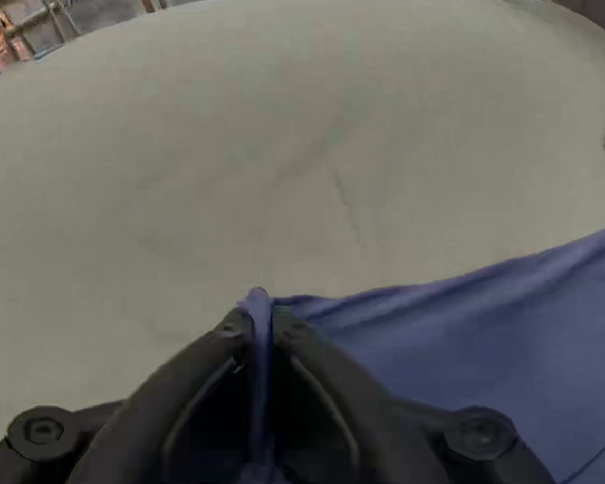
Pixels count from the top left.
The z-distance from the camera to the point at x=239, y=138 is 25.4cm.
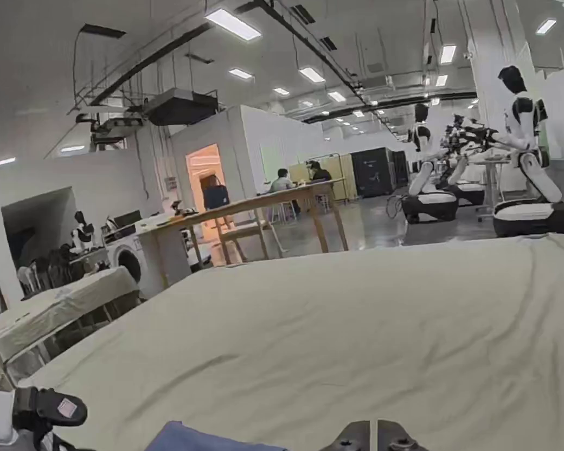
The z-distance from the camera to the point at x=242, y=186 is 757.4cm.
